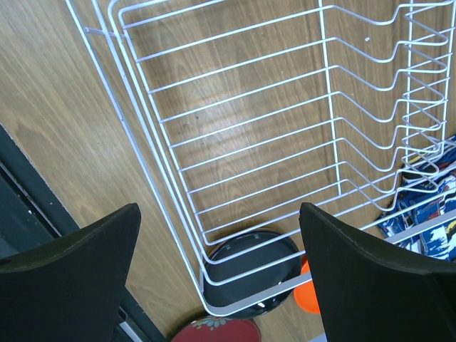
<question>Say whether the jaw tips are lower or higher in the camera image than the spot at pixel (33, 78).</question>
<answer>The jaw tips are lower in the camera image.</answer>
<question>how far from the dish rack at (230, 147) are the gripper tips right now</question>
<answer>Close to 199 millimeters.</answer>
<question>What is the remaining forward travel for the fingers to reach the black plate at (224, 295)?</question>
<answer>Around 44 millimeters forward.</answer>
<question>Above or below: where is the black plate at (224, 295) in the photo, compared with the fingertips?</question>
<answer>The black plate at (224, 295) appears below the fingertips in the photo.</answer>
